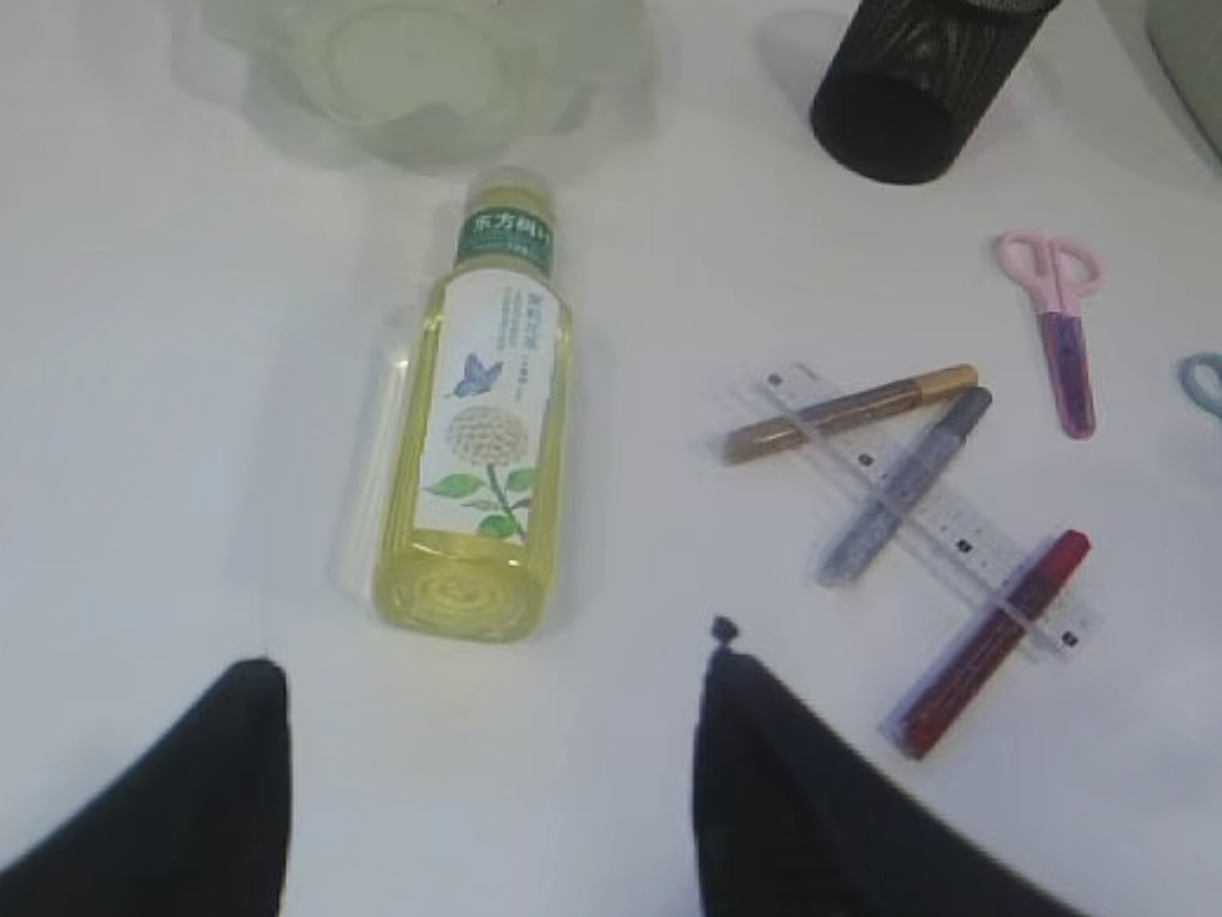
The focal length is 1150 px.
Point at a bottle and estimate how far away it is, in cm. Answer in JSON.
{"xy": [474, 507], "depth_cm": 37.8}
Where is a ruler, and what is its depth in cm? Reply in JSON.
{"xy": [965, 549], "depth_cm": 46.1}
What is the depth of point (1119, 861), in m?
0.41
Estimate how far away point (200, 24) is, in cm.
58.1
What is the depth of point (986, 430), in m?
0.51
